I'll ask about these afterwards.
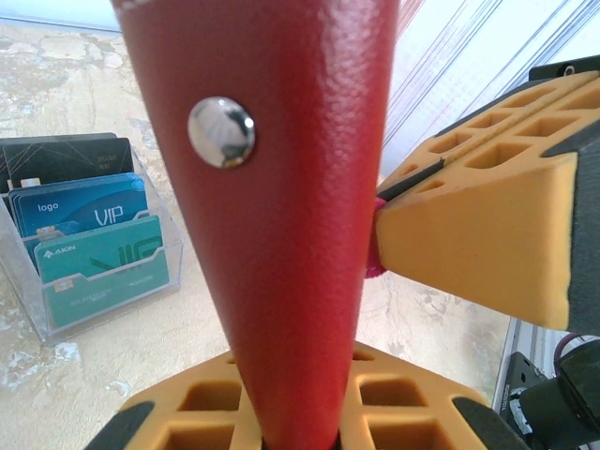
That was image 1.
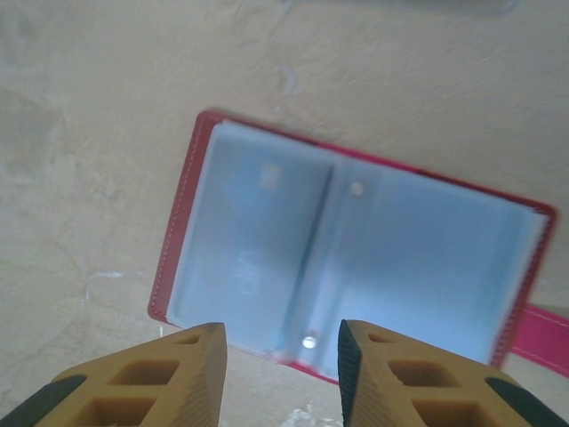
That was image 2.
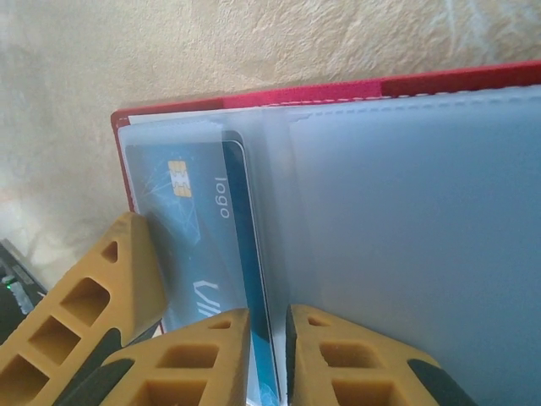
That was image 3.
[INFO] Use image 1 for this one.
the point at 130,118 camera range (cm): 43.2
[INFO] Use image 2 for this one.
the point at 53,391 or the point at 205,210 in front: point at 53,391
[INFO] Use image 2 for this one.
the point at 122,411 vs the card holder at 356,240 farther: card holder at 356,240
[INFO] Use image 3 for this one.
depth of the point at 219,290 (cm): 10.4
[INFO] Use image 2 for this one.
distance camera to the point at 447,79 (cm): 14.8
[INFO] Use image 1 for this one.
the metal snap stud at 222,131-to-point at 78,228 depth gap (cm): 22.3
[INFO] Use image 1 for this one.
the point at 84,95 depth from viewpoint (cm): 41.8
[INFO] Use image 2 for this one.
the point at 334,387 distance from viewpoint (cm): 16.5
